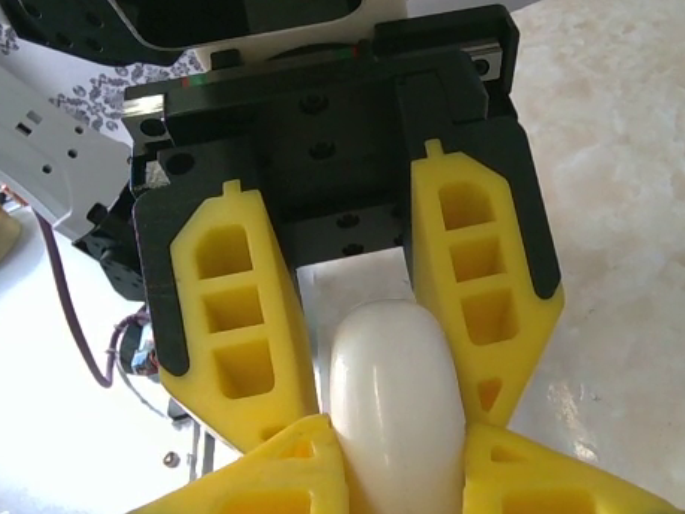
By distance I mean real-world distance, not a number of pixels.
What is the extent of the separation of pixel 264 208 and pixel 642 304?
0.315 meters

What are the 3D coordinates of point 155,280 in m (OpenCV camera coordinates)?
(-0.036, 0.004, 0.118)

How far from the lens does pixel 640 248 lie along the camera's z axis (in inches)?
14.96

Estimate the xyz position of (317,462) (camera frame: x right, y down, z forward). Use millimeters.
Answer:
(-3, 27, 79)

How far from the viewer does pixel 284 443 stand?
8.4cm

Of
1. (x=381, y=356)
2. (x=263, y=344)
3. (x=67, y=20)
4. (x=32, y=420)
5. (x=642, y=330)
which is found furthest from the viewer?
(x=32, y=420)

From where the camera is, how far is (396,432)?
80 mm

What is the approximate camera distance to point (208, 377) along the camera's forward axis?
0.370ft

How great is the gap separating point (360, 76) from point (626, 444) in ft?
0.916

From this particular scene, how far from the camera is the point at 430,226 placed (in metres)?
0.117

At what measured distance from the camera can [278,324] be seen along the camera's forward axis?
0.377ft

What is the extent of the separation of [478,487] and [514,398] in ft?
0.139

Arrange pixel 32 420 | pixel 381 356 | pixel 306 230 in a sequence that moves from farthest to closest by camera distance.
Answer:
pixel 32 420, pixel 306 230, pixel 381 356

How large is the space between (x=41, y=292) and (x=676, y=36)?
68.1 centimetres

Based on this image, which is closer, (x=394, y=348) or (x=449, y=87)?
(x=394, y=348)

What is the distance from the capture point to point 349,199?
0.156m

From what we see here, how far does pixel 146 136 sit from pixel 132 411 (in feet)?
1.300

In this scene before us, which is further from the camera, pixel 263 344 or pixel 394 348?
pixel 263 344

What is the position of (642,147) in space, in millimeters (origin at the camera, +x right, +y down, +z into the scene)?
(229, -84, 429)

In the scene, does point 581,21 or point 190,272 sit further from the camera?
point 581,21

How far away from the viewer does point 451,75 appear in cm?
12.8

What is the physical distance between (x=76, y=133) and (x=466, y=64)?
325 mm

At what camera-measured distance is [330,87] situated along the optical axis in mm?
128
